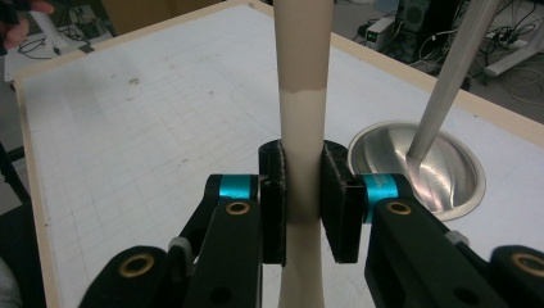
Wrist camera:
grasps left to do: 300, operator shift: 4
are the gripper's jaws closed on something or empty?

they're closed on a cream-coloured shaft.

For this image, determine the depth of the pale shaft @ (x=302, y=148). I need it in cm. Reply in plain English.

Looks like 9.0 centimetres.

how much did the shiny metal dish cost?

i can't tell its price from the photo.

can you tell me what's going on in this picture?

a black gripper with teal bands is holding a cream-coloured shaft between its two jaws. behind it is a white tabletop with faint grid lines and a wooden edge, and on the right there's a round, shiny metal dish with a grey pole rising from it. some cables and equipment are visible in the background.

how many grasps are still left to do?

there are 300 grasps left to do.

